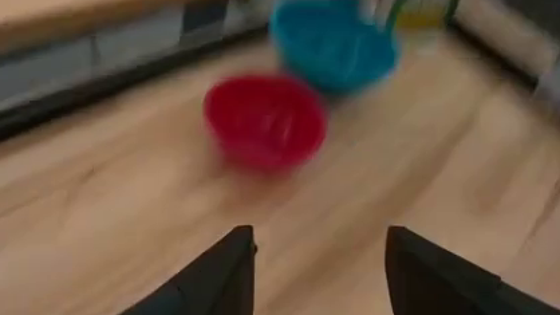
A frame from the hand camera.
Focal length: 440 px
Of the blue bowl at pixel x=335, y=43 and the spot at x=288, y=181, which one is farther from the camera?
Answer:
The blue bowl at pixel x=335, y=43.
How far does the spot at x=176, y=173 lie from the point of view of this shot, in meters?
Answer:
0.408 m.
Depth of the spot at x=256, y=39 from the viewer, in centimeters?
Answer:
56.4 cm.
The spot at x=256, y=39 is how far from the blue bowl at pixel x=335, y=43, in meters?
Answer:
0.101 m.
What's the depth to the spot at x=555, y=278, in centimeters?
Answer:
44.3 cm.
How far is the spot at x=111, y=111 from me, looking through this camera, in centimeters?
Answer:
43.4 cm.
